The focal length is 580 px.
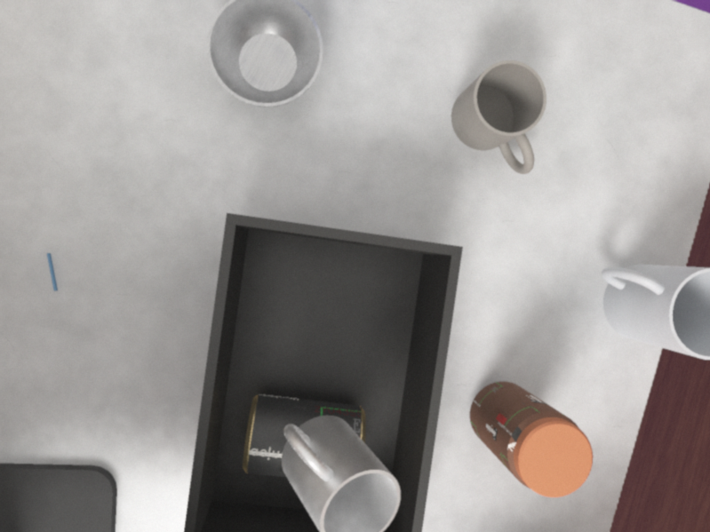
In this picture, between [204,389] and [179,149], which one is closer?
[204,389]

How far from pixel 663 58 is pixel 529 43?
5.96 inches

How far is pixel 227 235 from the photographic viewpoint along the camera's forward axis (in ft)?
1.556

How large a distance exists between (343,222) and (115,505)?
0.369 metres

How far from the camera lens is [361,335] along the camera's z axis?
1.986ft

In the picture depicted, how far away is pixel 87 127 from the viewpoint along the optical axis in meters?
0.576

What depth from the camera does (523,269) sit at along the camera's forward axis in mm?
622

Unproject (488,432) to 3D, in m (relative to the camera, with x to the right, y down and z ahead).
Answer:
(0.128, 0.160, 0.554)

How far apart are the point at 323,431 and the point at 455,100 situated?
362 mm

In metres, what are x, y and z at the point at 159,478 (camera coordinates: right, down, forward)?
(-0.201, 0.218, 0.594)

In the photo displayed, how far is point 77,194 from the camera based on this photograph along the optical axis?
22.74 inches

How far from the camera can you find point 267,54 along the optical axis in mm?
586

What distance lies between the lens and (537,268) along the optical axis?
0.623m

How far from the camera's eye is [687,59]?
63.1 cm

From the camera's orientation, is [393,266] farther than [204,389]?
Yes

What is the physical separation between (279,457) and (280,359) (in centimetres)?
10.6

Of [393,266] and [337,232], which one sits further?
[393,266]

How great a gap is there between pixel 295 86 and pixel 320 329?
249 mm

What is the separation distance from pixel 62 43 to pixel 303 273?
12.95 inches

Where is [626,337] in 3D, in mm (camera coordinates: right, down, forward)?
(295, 77, 626)

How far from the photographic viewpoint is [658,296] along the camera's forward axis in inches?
21.15
